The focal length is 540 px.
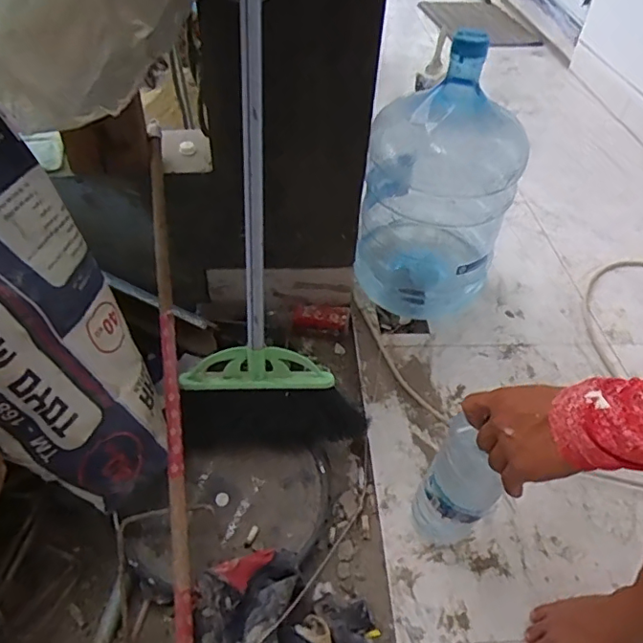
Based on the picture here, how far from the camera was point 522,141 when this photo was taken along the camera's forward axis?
842mm

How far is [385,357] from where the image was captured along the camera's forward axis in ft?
3.26

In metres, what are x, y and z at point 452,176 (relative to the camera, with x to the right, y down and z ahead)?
(0.205, -0.227, 0.844)

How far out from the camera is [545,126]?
1638 millimetres

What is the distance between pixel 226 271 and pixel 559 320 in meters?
0.67

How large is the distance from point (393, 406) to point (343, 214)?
340 millimetres

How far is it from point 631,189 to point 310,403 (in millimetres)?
1146

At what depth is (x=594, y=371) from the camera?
1018mm

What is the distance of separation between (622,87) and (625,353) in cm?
117.0

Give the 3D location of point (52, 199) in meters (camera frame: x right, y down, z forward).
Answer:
(-0.305, -0.138, 0.610)

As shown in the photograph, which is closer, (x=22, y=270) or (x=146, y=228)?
(x=22, y=270)

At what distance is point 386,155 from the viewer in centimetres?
91.3

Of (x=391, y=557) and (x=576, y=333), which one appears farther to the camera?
(x=576, y=333)

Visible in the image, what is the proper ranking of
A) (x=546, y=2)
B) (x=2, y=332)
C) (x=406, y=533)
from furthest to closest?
(x=546, y=2) > (x=406, y=533) > (x=2, y=332)

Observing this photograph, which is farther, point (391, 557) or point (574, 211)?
point (574, 211)

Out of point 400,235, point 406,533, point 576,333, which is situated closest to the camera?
point 406,533

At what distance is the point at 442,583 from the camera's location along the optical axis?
0.72m

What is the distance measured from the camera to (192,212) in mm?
898

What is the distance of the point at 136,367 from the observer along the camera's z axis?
713 mm

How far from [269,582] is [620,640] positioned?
414mm

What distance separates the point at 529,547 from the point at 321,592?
299mm

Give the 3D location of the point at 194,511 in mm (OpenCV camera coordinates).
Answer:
(-170, 254, 721)

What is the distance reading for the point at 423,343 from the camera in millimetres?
1030
